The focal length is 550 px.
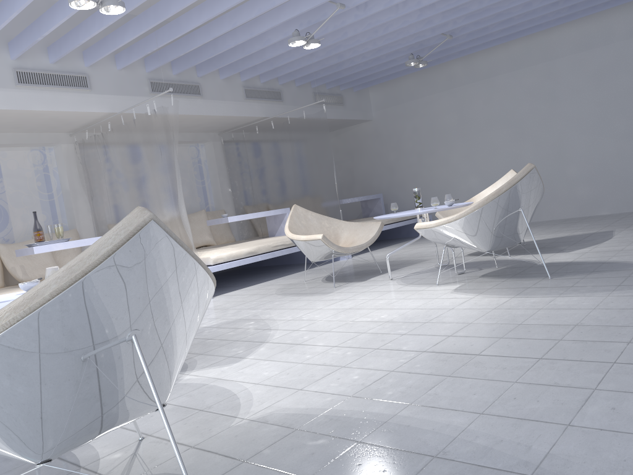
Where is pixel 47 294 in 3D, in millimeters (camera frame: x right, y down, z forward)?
(-533, 112, 1088)

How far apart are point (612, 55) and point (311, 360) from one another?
21.0 feet

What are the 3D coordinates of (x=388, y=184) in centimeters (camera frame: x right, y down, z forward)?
(122, -90, 927)

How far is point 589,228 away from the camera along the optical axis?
5926mm

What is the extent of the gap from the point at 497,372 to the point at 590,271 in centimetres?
195

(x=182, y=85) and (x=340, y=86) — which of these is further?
(x=340, y=86)

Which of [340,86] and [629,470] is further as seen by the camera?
[340,86]

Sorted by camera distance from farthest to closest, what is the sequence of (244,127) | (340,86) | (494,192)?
(340,86) > (244,127) > (494,192)

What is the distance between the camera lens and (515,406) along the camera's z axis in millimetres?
1674

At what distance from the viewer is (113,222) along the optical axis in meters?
5.95

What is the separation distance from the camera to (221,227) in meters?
7.70

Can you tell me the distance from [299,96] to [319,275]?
10.9 ft

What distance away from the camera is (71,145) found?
6344mm

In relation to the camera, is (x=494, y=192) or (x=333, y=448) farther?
(x=494, y=192)

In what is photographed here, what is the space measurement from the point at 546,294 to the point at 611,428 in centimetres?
177

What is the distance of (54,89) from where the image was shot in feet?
17.2

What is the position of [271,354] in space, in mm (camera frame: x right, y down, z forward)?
(-226, 590, 2759)

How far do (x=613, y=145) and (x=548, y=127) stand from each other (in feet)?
2.83

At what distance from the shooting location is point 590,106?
23.4 feet

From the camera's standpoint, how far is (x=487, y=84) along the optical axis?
7942 mm

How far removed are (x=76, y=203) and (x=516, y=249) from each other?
15.8ft

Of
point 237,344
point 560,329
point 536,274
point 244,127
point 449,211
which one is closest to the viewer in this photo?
point 560,329

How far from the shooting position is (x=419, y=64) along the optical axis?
6.81 meters
